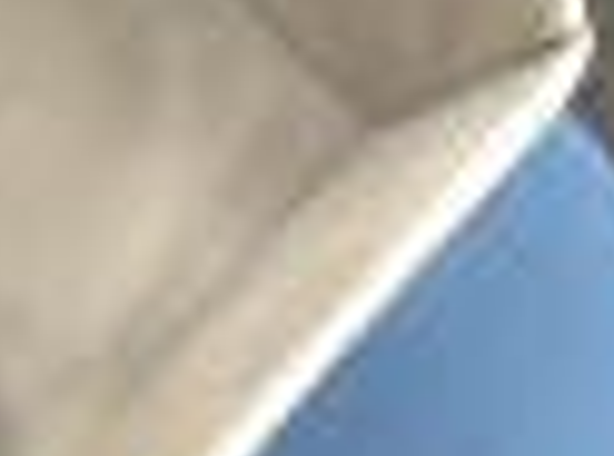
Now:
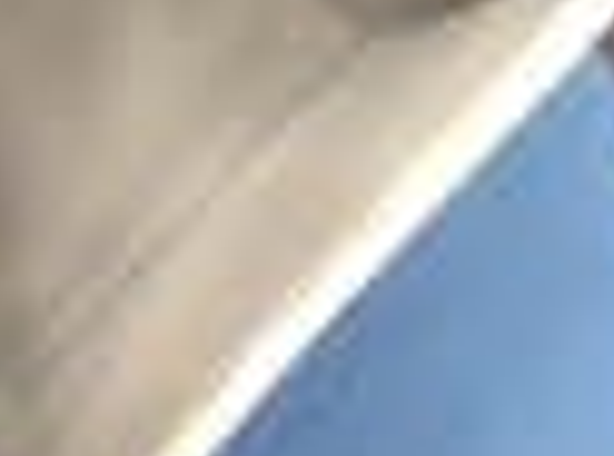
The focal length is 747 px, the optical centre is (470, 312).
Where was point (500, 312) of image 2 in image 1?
[499, 373]
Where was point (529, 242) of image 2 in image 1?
[523, 308]
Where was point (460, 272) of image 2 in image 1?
[460, 338]
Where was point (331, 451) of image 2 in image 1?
out of view
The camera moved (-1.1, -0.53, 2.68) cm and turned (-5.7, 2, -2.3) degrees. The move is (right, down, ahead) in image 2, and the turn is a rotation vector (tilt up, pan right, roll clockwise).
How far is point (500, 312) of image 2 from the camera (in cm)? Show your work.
In image 1: (499, 373)
Lens distortion: small
With the camera's turn undone = (499, 373) rotated by (5.7, -2, 2.3) degrees = (472, 299)
Shift in x = 472 − 500 = -28 px
Pixels from centre = 472 − 470 = 2 px
Depth = (focal length × move right − pixels from centre × move ahead) / shift = (747 × (-1.1) − 2 × 2.68) / (-28) = (-821.7 − 5.36) / (-28) = -827.06 / (-28) = 29.5 cm
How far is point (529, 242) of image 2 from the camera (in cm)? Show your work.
In image 1: (523, 308)
Lens distortion: small
With the camera's turn undone = (523, 308) rotated by (5.7, -2, 2.3) degrees = (499, 235)
Shift in x = 499 − 529 = -30 px
Pixels from centre = 499 − 470 = 29 px
Depth = (focal length × move right − pixels from centre × move ahead) / shift = (747 × (-1.1) − 29 × 2.68) / (-30) = (-821.7 − 77.72) / (-30) = -899.42 / (-30) = 30.0 cm
